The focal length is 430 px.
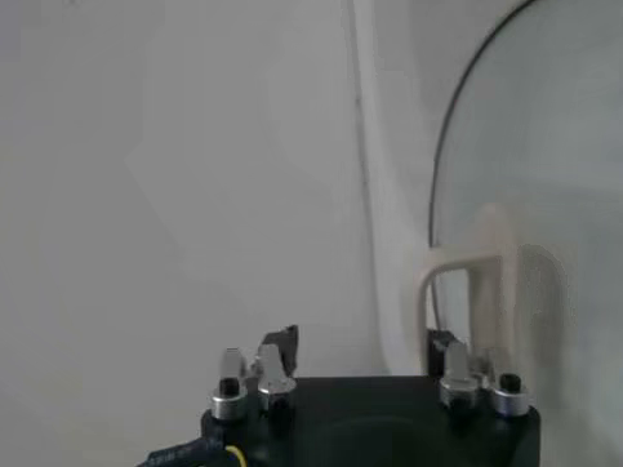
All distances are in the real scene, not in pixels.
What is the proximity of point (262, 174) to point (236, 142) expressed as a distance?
4.9 cm

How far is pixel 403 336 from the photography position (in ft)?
1.52

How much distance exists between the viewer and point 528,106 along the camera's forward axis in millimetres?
192

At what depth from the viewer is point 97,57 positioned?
0.49 meters

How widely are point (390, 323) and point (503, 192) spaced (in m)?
0.32

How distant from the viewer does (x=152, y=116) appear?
0.51m

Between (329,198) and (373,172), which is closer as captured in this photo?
(373,172)

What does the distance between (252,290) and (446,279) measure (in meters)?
0.31

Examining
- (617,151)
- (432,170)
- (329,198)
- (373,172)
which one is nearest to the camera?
(617,151)

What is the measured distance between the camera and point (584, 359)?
0.17m

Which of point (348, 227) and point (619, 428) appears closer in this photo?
point (619, 428)

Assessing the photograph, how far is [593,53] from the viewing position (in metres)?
0.15

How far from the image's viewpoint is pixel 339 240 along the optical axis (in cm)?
55.7

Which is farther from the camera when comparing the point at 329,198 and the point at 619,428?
the point at 329,198

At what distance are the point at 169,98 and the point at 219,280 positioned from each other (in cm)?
22.9

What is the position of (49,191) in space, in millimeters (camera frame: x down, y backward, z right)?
(-50, -518, -311)

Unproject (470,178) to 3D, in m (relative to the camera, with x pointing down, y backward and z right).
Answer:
(-0.034, -0.260, 0.099)

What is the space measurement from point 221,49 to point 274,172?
0.507 feet

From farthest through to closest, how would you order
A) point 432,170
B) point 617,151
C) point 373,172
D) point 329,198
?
point 329,198 > point 373,172 > point 432,170 > point 617,151

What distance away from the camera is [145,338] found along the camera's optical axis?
561mm

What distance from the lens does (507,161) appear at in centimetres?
21.6

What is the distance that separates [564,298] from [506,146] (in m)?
0.08

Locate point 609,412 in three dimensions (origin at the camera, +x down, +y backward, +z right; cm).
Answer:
(7.2, -16.3, 12.1)
